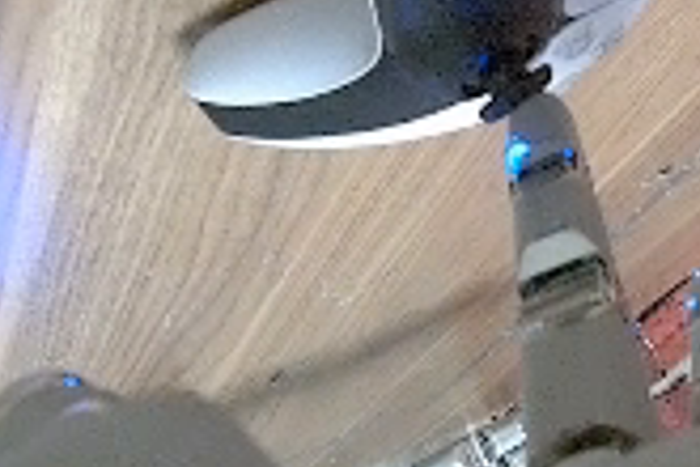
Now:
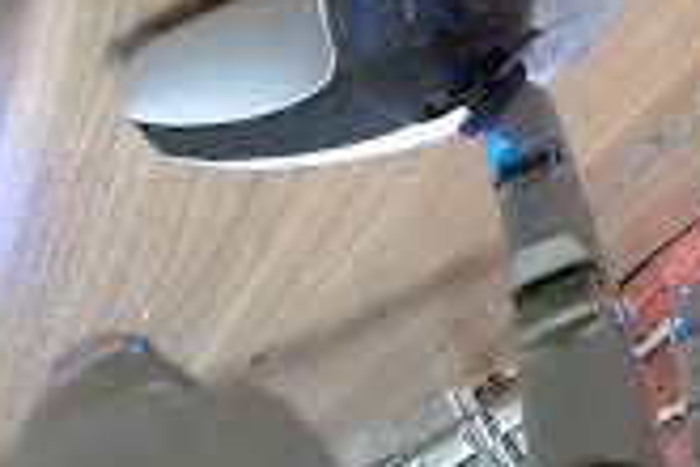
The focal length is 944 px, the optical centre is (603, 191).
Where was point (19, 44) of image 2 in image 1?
[47, 54]
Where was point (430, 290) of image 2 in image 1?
[447, 315]
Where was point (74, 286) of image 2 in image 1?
[98, 292]
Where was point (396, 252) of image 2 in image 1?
[411, 274]
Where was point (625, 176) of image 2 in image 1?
[638, 206]
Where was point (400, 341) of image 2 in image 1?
[418, 366]
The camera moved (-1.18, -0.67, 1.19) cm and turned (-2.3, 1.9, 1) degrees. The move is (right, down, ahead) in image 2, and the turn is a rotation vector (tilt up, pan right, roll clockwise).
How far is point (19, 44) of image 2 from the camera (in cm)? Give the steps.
Match in image 1: (47, 54)
Lens distortion: small, but non-square pixels can throw off triangulation
Depth by eye ~ 19.3 cm
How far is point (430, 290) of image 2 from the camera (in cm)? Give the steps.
Match in image 1: (447, 315)
Lens distortion: small, but non-square pixels can throw off triangulation
Depth by eye ~ 59.5 cm
